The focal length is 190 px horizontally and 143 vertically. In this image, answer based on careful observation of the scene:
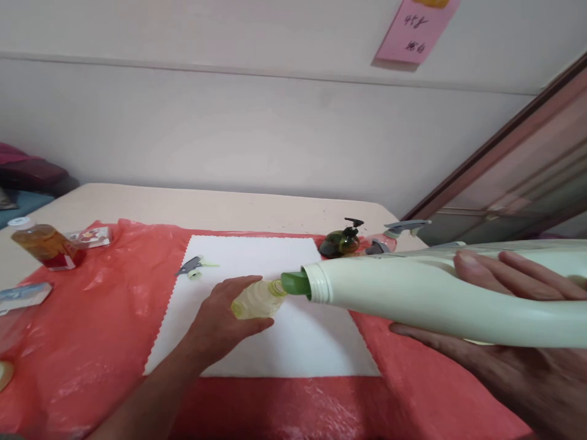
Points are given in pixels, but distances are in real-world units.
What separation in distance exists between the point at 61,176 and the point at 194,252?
2.230ft

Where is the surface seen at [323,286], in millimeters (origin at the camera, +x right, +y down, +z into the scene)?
(29, 94, 223)

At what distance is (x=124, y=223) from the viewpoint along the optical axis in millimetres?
444

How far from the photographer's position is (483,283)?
0.181m

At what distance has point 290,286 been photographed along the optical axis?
0.842ft

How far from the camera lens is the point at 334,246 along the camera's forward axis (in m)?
0.579

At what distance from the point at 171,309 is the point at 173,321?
0.028 metres

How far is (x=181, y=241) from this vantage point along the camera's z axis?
48.1 centimetres

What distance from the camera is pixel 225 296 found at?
9.14 inches

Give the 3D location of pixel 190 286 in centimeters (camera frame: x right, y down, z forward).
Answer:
(-22.5, 19.8, 38.4)

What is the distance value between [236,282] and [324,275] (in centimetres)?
11.8

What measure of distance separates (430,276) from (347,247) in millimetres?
385

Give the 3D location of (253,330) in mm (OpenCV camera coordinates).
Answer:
(-48, 176, 226)

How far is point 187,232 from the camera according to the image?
0.514 metres

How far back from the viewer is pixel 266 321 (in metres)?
0.247

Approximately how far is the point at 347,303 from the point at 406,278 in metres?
0.064

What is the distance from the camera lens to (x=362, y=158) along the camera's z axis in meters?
0.869
